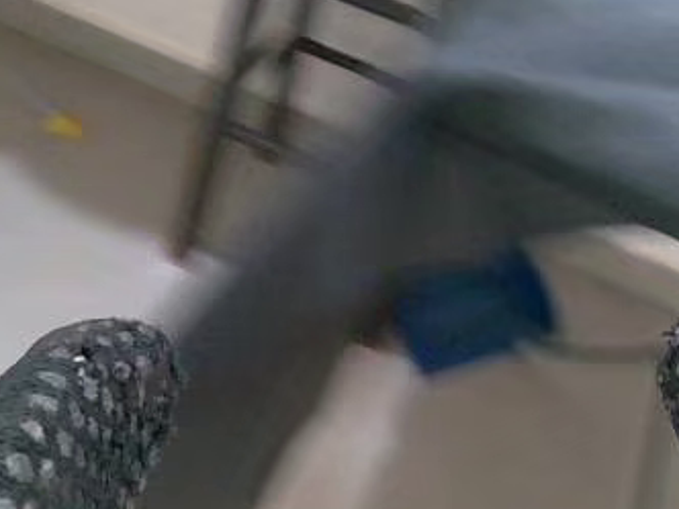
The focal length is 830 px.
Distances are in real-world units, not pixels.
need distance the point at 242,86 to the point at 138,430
83.0 centimetres

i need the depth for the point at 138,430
8.9 centimetres

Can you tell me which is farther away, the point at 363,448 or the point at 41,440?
The point at 363,448

